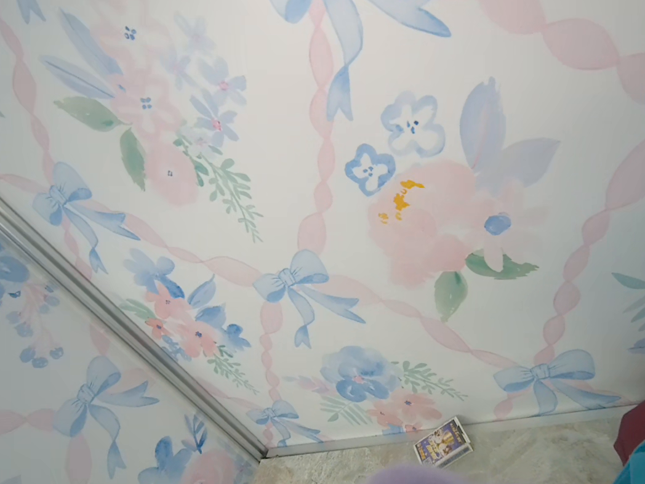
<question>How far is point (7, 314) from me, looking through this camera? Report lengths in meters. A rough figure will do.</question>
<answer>Approx. 0.73 meters.</answer>
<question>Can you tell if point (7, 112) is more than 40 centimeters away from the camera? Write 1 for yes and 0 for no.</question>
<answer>1</answer>
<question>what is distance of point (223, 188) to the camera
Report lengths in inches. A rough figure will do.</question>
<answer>Approx. 24 inches.</answer>
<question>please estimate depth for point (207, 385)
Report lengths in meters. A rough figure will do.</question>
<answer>Approx. 0.91 meters.</answer>
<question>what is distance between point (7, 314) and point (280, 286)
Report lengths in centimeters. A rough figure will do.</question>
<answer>Approx. 47 centimeters.</answer>
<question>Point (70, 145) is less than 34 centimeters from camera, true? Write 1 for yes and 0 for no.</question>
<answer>0</answer>
